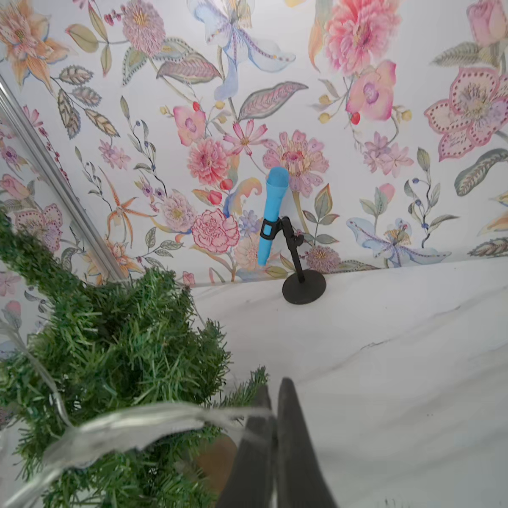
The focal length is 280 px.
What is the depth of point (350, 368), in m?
0.508
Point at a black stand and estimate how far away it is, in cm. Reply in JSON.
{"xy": [305, 284], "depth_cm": 71.3}
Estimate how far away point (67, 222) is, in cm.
89.0
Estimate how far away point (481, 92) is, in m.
0.497
